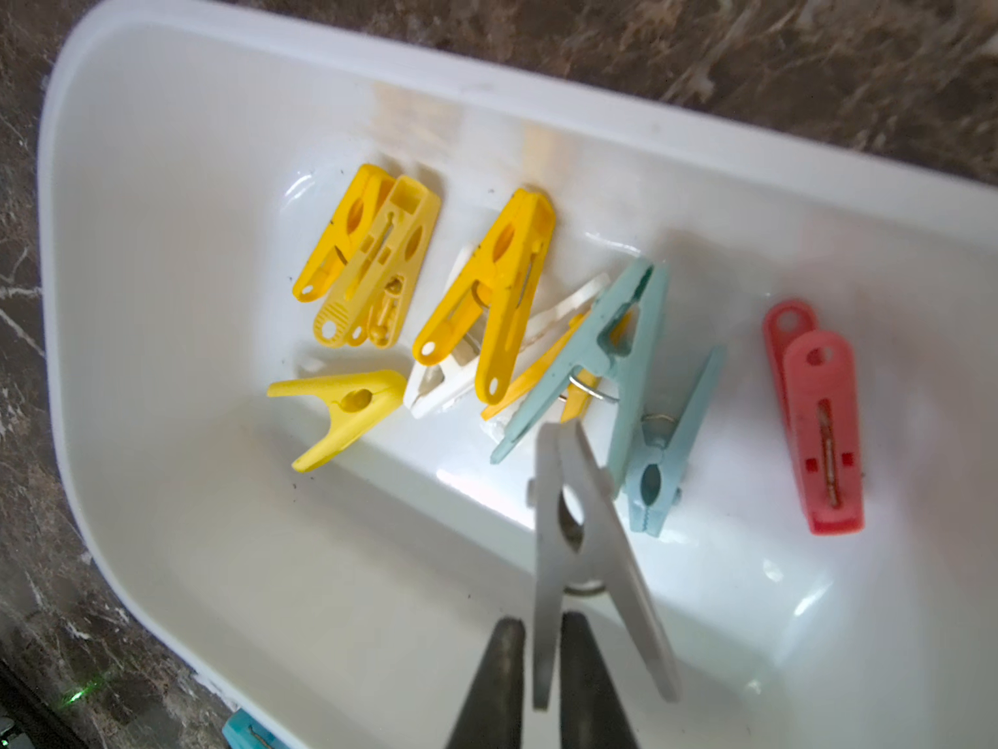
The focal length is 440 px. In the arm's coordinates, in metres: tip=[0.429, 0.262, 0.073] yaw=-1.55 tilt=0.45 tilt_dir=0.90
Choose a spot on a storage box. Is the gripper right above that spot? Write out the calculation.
Storage box: pixel (255, 576)
Spot straight below the gripper: (541, 640)
Offset right in the picture ≈ -0.118 m
Offset up in the picture ≈ -0.025 m (measured in the arm's xy plane; from this camera angle, the point appears above the landing spot)
Picture right, in the arm's axes = (cos(yaw), sin(yaw)) = (cos(-1.55), sin(-1.55)) = (0.021, -1.000)
Picture up, in the arm's axes = (-sin(yaw), cos(yaw)) = (1.000, 0.021)
Move = offset right · picture right + offset up · picture up = -0.118 · (0.021, -1.000) + (-0.025) · (1.000, 0.021) = (-0.027, 0.117) m
New position = tip + move = (0.429, 0.262) + (-0.027, 0.117) = (0.402, 0.379) m
Distance to move = √((-0.027)² + 0.117²) = 0.120 m
Lined up (within 0.02 m)? 0.120 ≥ 0.02, so no
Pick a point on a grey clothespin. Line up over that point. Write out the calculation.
Grey clothespin: pixel (547, 557)
Spot straight below the gripper: (541, 640)
Offset right in the picture ≈ 0.002 m
Offset up in the picture ≈ 0.022 m
Picture right, in the arm's axes = (cos(yaw), sin(yaw)) = (cos(-1.55), sin(-1.55)) = (0.021, -1.000)
Picture up, in the arm's axes = (-sin(yaw), cos(yaw)) = (1.000, 0.021)
Move = offset right · picture right + offset up · picture up = 0.002 · (0.021, -1.000) + 0.022 · (1.000, 0.021) = (0.022, -0.002) m
New position = tip + move = (0.429, 0.262) + (0.022, -0.002) = (0.451, 0.260) m
Distance to move = √(0.022² + (-0.002)²) = 0.022 m
Lined up before moving (within 0.02 m)? 0.022 ≥ 0.02, so no
